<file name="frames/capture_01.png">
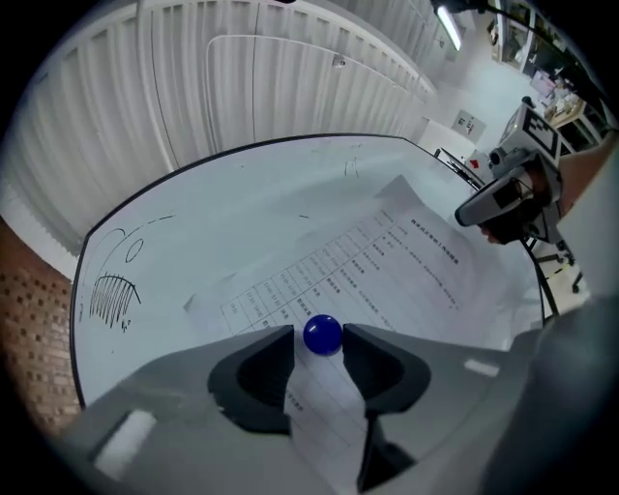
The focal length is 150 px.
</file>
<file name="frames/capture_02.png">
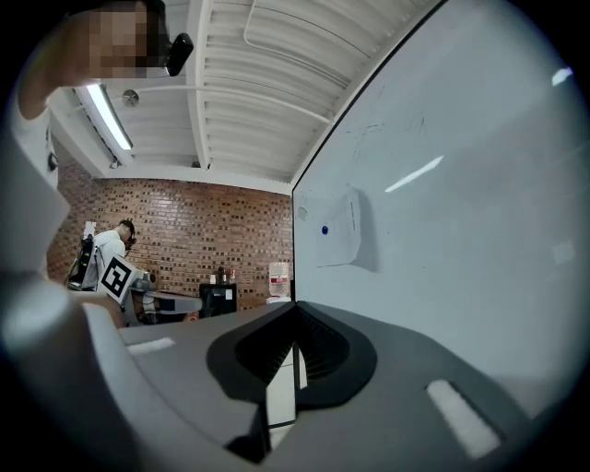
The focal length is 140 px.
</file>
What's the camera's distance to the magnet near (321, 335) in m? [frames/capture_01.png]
The scene depth at the magnet near (321, 335) is 0.096 m.

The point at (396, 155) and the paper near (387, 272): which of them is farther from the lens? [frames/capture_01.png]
Out of the point at (396, 155) and the paper near (387, 272), the one further from the camera is the point at (396, 155).

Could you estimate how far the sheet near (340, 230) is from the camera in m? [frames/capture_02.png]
Seen from the camera, the sheet near (340, 230) lies at a depth of 0.358 m.

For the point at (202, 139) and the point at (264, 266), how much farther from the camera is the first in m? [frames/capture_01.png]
Taking the point at (264, 266) as the reference, the point at (202, 139) is farther away by 0.650 m.

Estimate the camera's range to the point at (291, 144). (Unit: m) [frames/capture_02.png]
The estimated depth of the point at (291, 144) from the camera is 1.583 m.

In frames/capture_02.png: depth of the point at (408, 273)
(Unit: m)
The distance from the camera to the point at (408, 273) comes out to 0.178 m.

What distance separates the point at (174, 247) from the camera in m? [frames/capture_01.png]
From the look of it, the point at (174, 247) is 0.113 m from the camera.

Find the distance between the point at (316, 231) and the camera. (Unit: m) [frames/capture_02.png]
Along the camera's viewing axis, the point at (316, 231) is 0.488 m out.

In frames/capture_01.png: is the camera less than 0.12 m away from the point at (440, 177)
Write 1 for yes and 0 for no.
0

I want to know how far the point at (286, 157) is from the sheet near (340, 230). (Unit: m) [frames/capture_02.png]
Taking depth into account, the point at (286, 157) and the sheet near (340, 230) are 1.809 m apart.

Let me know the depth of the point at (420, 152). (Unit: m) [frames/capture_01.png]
From where the picture was taken, the point at (420, 152) is about 0.332 m away.

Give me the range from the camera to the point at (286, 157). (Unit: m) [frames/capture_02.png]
The distance from the camera to the point at (286, 157) comes out to 1.795 m.

